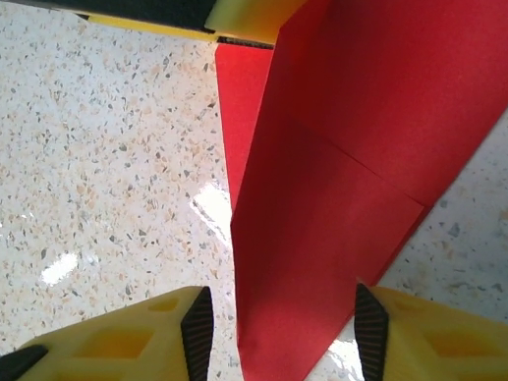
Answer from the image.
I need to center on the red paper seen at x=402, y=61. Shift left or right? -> Right
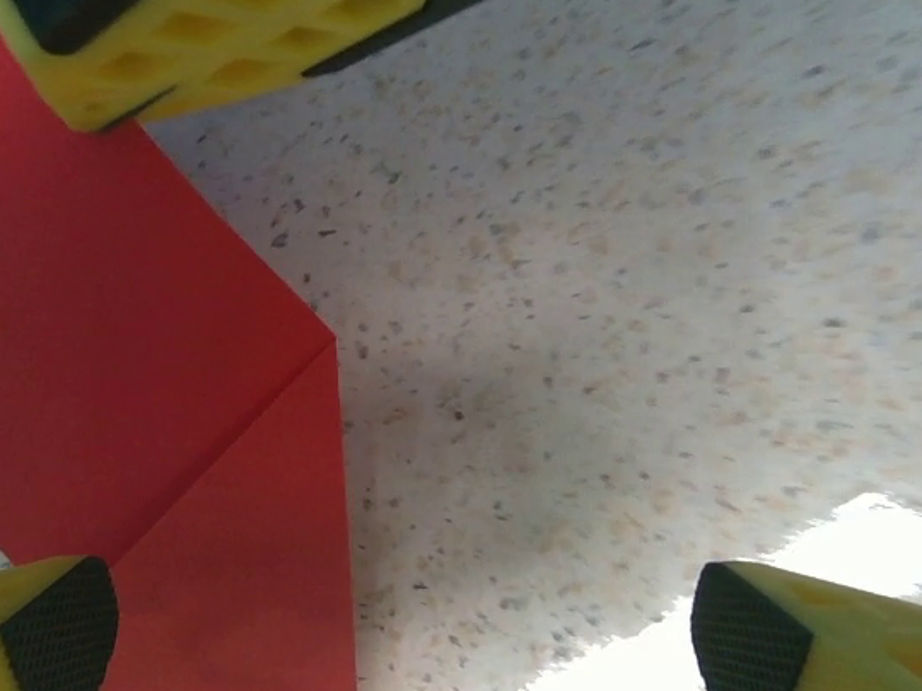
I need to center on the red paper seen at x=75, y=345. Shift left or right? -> Left
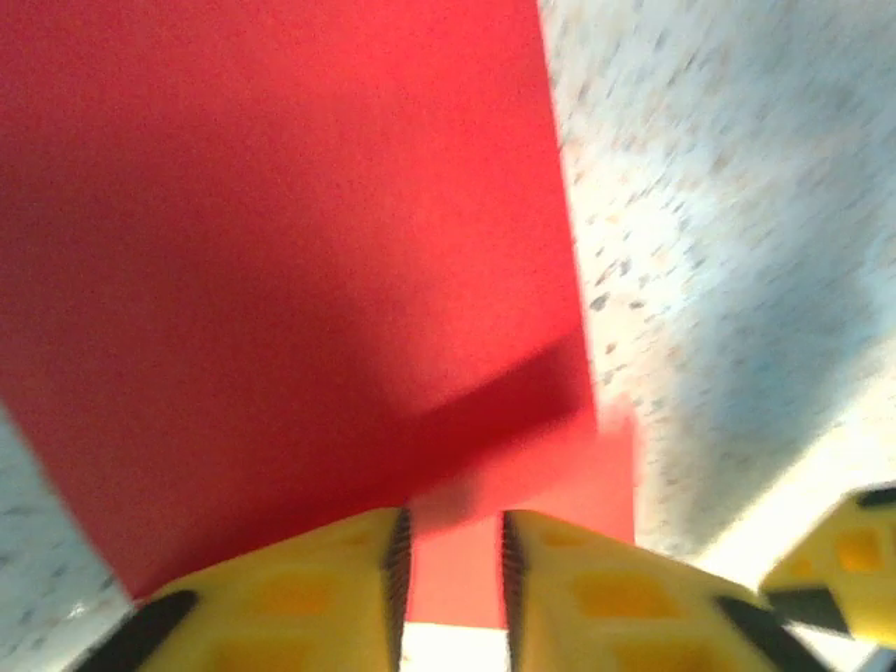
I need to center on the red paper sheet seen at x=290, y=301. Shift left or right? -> Left
